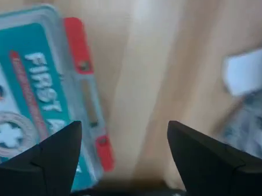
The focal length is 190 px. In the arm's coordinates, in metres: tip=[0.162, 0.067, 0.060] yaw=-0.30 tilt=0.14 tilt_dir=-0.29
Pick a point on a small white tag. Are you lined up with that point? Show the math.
Small white tag: pixel (246, 71)
Spot straight below the gripper: (106, 87)
Offset right in the picture ≈ 0.145 m
Offset up in the picture ≈ 0.011 m
Picture right, in the arm's axes = (cos(yaw), sin(yaw)) = (cos(-0.30), sin(-0.30)) = (0.955, -0.296)
Picture up, in the arm's axes = (-sin(yaw), cos(yaw)) = (0.296, 0.955)
Move = offset right · picture right + offset up · picture up = 0.145 · (0.955, -0.296) + 0.011 · (0.296, 0.955) = (0.142, -0.032) m
New position = tip + move = (0.162, 0.067) + (0.142, -0.032) = (0.304, 0.035) m
Length of the move = √(0.142² + (-0.032)²) = 0.146 m
Lined up (within 0.02 m)? 0.146 ≥ 0.02, so no
